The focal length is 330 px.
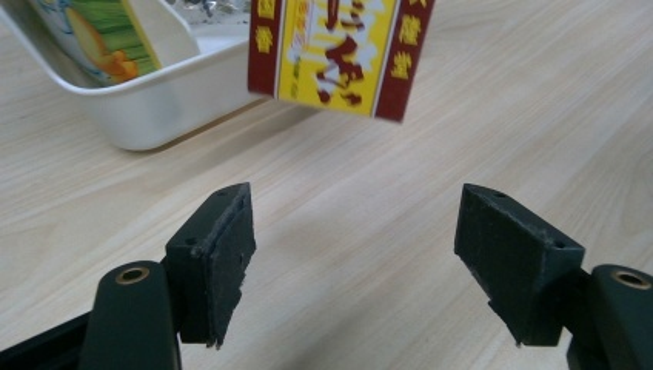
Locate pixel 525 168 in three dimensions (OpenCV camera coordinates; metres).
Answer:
(0.120, -0.009, 0.198)

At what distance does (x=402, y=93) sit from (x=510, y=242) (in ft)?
0.199

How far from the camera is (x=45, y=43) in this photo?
0.152m

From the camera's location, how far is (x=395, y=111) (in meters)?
0.118

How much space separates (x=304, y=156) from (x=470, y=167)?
0.098 m

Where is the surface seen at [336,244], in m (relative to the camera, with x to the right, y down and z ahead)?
(0.006, 0.029, 0.163)

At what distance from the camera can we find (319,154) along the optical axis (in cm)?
19.7

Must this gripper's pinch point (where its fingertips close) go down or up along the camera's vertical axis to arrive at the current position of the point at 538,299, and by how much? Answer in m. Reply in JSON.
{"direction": "down", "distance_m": 0.018}

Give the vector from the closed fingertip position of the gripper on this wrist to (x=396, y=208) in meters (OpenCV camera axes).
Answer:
(0.027, 0.006, 0.065)

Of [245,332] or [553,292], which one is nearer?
[553,292]

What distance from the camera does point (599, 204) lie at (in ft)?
0.607

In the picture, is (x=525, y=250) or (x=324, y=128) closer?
(x=525, y=250)

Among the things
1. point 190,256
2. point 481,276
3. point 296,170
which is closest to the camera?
point 190,256

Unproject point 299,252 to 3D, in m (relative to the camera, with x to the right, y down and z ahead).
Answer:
(-0.012, 0.032, 0.160)

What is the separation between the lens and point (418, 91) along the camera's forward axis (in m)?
0.236

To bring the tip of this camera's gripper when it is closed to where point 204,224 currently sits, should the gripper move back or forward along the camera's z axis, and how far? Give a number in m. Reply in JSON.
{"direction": "back", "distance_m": 0.037}

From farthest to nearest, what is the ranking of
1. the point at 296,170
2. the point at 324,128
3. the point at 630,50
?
the point at 630,50, the point at 324,128, the point at 296,170

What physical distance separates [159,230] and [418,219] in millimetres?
130

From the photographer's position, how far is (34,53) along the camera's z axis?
0.436 ft

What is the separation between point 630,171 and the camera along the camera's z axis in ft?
0.656

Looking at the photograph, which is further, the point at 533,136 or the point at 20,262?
the point at 533,136

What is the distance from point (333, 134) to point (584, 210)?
14.7cm

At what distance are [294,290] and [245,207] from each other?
0.232ft

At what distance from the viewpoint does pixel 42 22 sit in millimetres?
162

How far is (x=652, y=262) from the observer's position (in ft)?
0.541

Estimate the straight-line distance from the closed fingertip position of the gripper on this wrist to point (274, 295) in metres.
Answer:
0.064

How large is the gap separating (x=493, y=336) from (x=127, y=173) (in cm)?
19.8
